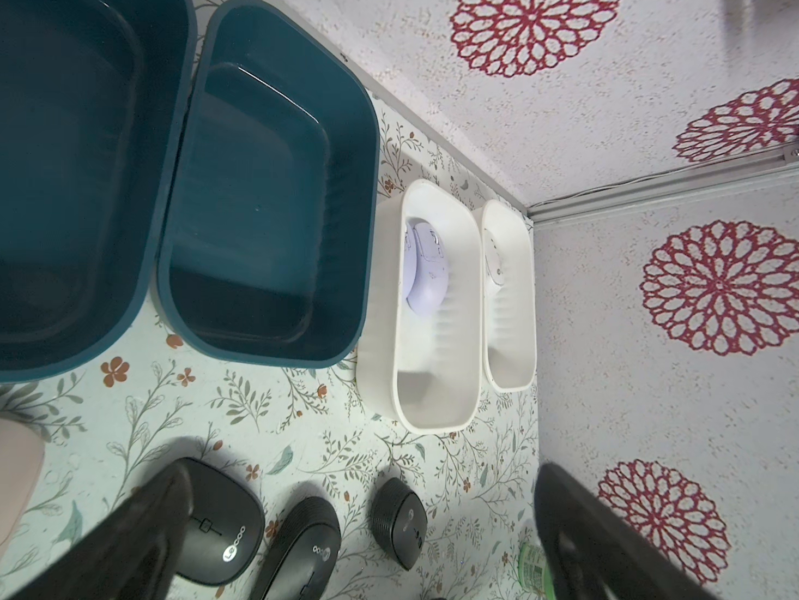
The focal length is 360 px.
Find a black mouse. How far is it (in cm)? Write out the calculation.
Position in the image: (303, 554)
Endpoints: (271, 545), (331, 573)
Span in pixels = sqrt((331 - 271)^2 + (573 - 545)^2) = 66 px
Physical span: about 5.7 cm
Depth = focal length * physical span / span in pixels = 360 * 5.7 / 66 = 31.1 cm
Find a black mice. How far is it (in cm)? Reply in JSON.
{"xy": [227, 525], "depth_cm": 8.7}
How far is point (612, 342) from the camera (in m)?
0.700
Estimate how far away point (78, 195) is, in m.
0.235
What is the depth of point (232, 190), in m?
0.310
